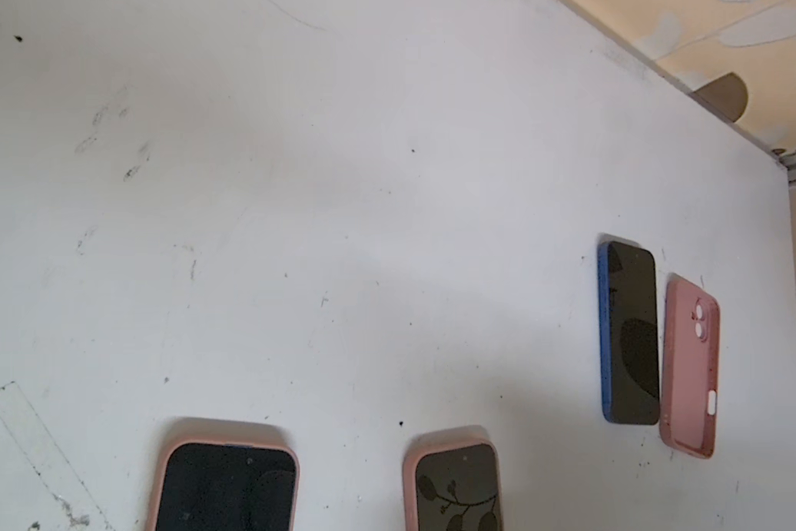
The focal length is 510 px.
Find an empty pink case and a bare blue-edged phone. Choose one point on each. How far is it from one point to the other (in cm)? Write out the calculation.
Empty pink case: at (691, 363), depth ≈ 50.0 cm
Bare blue-edged phone: at (630, 333), depth ≈ 45.0 cm
Offset across the image ≈ 9.5 cm
Depth offset = 50.0 − 45.0 = 5.0 cm
Straight-line distance = √(offset across the image² + depth offset²) = √(9.5² + 5.0²) = 10.7 cm
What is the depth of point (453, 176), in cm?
38.2
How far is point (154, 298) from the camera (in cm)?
26.5
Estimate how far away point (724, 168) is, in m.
0.597
